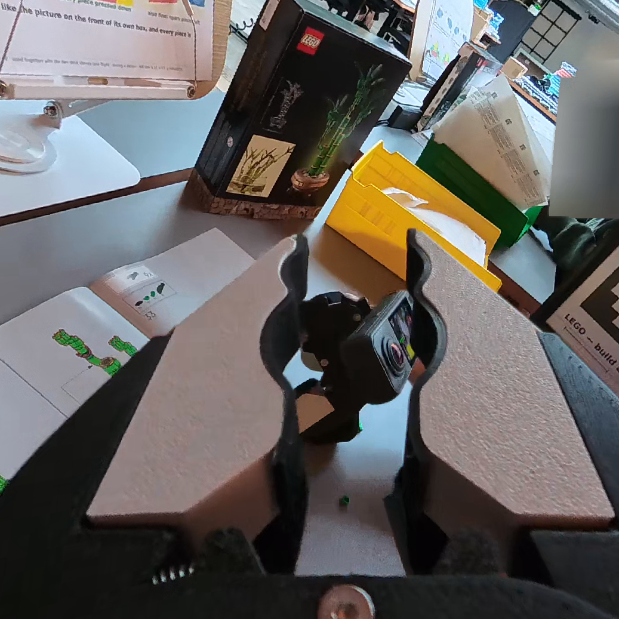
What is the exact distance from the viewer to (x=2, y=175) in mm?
486

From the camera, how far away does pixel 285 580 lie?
0.056 m

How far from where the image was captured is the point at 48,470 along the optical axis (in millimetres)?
76

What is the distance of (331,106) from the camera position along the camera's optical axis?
569mm

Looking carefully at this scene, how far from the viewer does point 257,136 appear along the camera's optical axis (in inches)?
21.83

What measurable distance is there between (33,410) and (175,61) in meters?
0.339

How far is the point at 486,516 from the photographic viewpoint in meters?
0.064

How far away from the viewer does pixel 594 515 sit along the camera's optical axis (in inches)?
2.40

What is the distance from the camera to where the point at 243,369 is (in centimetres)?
8.9

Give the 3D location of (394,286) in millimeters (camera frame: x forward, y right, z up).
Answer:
(725, 139, 40)

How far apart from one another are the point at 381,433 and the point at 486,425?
454 mm

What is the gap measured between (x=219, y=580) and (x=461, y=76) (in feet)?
4.615

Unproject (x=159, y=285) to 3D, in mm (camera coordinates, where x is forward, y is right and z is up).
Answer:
(485, -139, 28)

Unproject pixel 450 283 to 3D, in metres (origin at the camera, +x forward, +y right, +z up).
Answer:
(0.105, 0.033, 0.007)

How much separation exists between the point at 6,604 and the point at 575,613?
0.063 metres

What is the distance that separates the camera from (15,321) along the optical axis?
39.8 centimetres
